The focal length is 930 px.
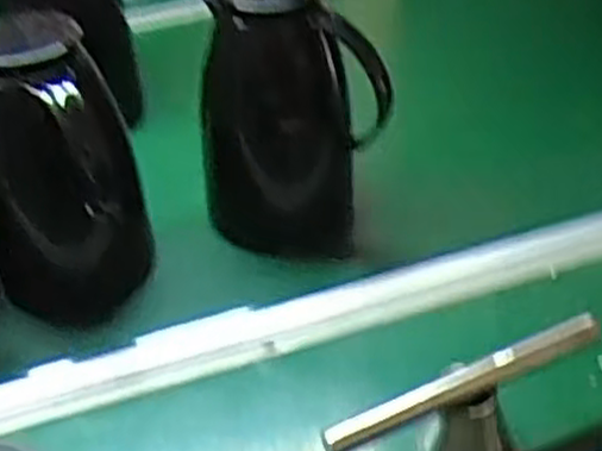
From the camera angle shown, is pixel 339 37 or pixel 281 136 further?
pixel 281 136

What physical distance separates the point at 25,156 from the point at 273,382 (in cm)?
25.3

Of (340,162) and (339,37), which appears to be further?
(340,162)

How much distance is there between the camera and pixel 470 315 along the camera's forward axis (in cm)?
74.1

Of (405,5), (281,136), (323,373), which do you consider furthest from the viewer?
(405,5)

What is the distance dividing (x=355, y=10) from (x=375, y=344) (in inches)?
24.99

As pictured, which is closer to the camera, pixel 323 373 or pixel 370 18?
pixel 323 373

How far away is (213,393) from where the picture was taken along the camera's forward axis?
67.8 centimetres

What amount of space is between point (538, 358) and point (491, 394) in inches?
1.55

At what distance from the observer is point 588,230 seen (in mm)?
788

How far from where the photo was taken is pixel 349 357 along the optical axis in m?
0.716

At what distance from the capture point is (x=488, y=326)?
75.7cm

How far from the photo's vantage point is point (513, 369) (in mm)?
597

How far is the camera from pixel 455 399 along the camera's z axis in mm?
592

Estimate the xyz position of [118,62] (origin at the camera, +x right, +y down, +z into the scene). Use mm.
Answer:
(-188, -167, 954)

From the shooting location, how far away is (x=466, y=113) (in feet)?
4.942

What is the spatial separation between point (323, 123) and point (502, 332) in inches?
9.10

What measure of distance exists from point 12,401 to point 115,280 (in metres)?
0.134

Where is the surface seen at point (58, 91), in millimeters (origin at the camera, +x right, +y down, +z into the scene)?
(-162, -90, 622)

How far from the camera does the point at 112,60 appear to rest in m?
0.951

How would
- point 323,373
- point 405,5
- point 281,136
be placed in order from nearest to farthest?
point 323,373
point 281,136
point 405,5

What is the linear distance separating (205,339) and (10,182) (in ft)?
0.628

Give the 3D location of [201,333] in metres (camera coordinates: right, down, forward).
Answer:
(-0.075, 0.082, 0.700)
